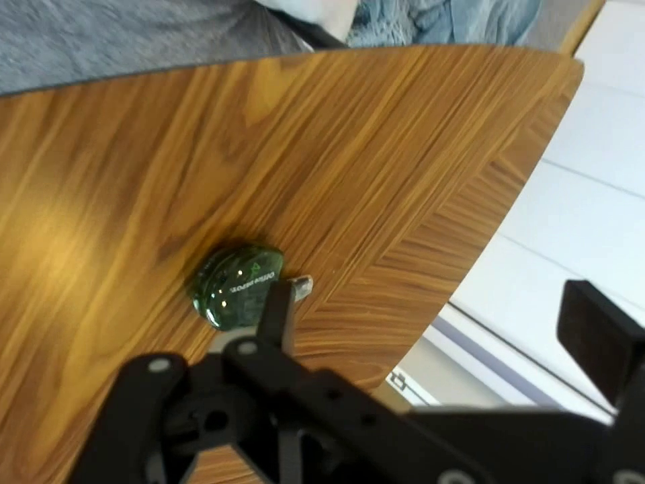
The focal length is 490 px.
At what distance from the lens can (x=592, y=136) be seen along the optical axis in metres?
1.959

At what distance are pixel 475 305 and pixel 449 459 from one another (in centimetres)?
218.0

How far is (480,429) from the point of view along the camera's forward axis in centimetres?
9.0

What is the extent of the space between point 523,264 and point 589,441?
210.5cm

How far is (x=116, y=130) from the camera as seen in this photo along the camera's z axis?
20.7 cm

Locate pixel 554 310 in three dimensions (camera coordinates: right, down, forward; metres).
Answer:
(0.908, 0.270, 1.902)

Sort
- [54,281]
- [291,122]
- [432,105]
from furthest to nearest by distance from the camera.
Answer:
1. [432,105]
2. [291,122]
3. [54,281]

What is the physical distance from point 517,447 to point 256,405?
5.3 cm

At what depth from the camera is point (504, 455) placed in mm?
84

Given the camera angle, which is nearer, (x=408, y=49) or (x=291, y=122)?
(x=291, y=122)

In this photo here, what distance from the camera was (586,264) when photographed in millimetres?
1861

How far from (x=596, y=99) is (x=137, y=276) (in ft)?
7.189

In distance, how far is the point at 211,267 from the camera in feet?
0.872

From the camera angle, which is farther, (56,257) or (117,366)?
(117,366)

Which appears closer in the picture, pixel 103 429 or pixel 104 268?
pixel 103 429

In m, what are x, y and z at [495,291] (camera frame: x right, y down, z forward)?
(0.742, 0.212, 2.092)

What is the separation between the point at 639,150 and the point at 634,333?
6.787 ft

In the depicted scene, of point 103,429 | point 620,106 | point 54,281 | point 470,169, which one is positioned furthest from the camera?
point 620,106

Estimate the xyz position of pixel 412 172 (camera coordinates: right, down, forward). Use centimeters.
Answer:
(6.3, -4.8, 34.0)

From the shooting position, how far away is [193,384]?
11.0 centimetres

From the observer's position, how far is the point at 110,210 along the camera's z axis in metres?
0.221

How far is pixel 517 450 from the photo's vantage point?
0.277 feet

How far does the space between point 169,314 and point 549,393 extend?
75.39 inches
